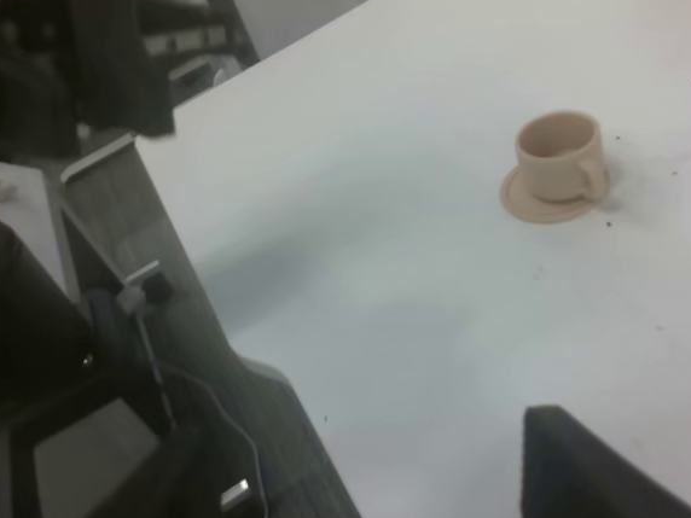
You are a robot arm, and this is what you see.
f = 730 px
What's the difference between how far the spot at (419, 124) is and how far the spot at (599, 457) is from the camera?
A: 79.8cm
B: 36.1cm
C: 24.3cm
D: 53.7cm
-> D
How far is the spot at (419, 124) from the spot at (10, 256)?
A: 55.5cm
B: 34.6cm
-> B
How far is the spot at (446, 13) from me, looking through this camera?
A: 36.7cm
B: 77.2cm
-> B
does the spot at (591, 25) sit further than 50cm away from the lens
A: Yes
B: No
-> A
Which sits in front relative to the camera, the spot at (545, 343) or the spot at (231, 131)?
A: the spot at (545, 343)
B: the spot at (231, 131)
-> A
Tell me the distance between the camera and the spot at (10, 256).
A: 68.0cm
B: 46.2cm
-> B
In three-dimensional space, how far apart are the spot at (446, 13) and the spot at (545, 343)?
A: 29.8cm
B: 46.4cm
-> B
how far away is the spot at (591, 25) from the spot at (599, 457)
A: 150.7cm
B: 97.9cm
C: 232.1cm
D: 63.6cm
-> D
